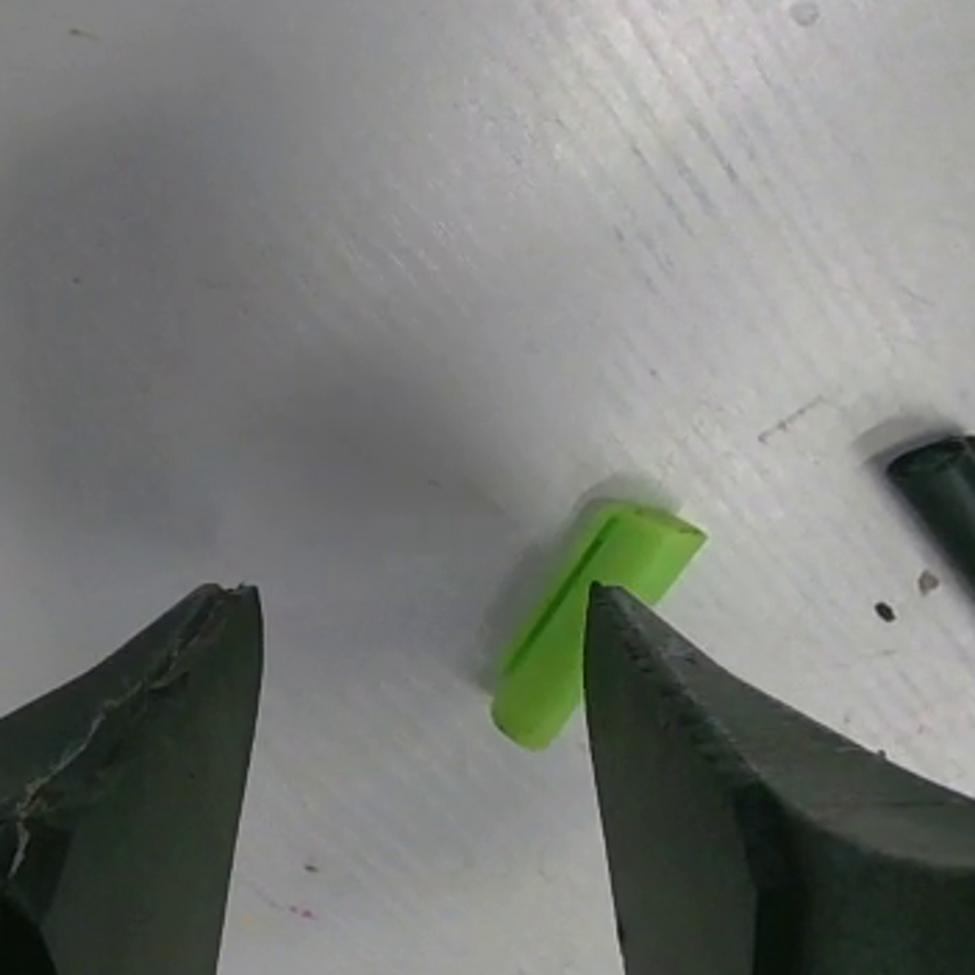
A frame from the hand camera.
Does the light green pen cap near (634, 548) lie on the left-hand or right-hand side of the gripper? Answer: right
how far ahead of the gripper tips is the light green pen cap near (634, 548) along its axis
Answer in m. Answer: 0.012 m
